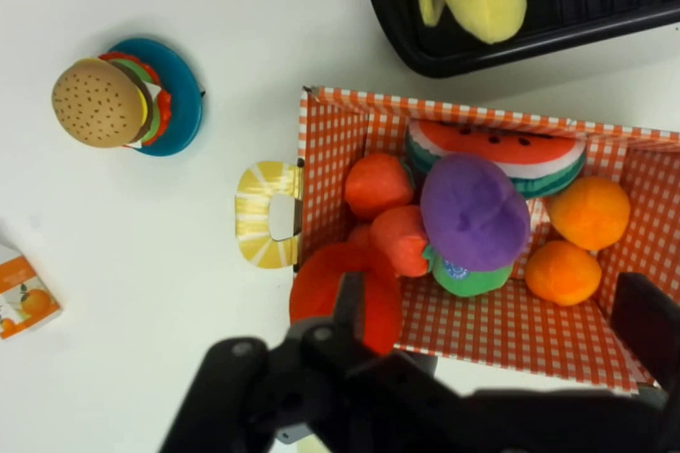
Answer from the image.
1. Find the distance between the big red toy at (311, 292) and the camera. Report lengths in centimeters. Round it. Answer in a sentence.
The big red toy at (311, 292) sits 29 cm from the camera.
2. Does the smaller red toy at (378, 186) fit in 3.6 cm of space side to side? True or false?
False.
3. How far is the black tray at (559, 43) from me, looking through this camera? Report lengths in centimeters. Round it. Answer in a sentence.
Along the camera's viewing axis, the black tray at (559, 43) is 32 cm out.
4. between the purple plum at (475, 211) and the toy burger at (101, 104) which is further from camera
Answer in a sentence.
Given the purple plum at (475, 211) and the toy burger at (101, 104), the farther one from the lens is the toy burger.
